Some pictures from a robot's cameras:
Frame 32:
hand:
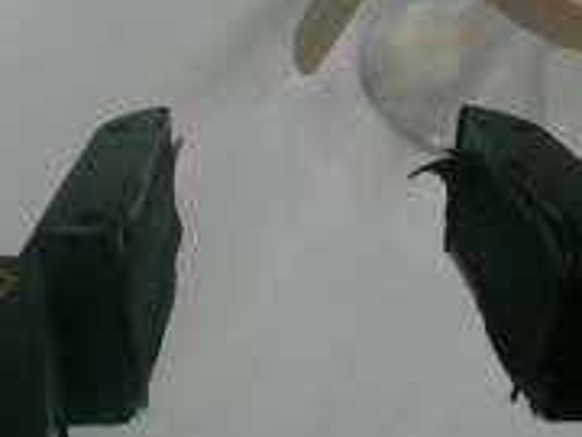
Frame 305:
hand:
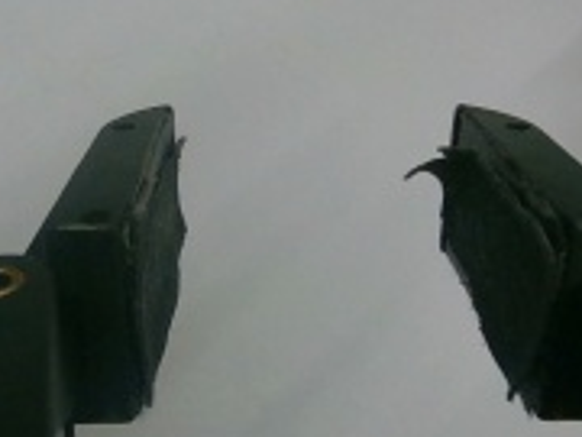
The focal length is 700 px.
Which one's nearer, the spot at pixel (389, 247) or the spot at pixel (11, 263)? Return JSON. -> {"answer": "spot at pixel (11, 263)"}
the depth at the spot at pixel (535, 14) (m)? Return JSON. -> {"answer_m": 0.259}
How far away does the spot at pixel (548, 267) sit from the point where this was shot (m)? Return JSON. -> {"answer_m": 0.078}
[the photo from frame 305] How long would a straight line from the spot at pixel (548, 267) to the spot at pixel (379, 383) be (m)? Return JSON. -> {"answer_m": 0.109}
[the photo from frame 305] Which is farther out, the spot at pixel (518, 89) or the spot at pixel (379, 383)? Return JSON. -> {"answer": "spot at pixel (518, 89)"}
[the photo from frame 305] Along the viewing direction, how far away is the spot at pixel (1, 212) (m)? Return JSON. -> {"answer_m": 0.176}
